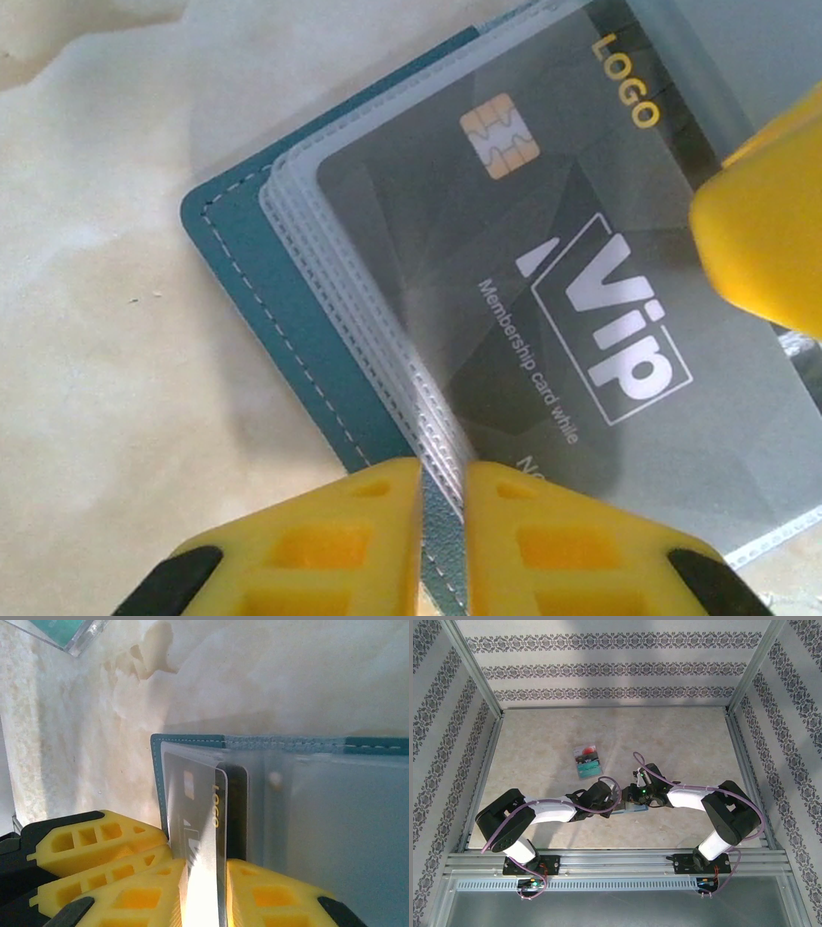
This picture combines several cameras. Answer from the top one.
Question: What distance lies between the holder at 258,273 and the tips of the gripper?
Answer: 45 millimeters

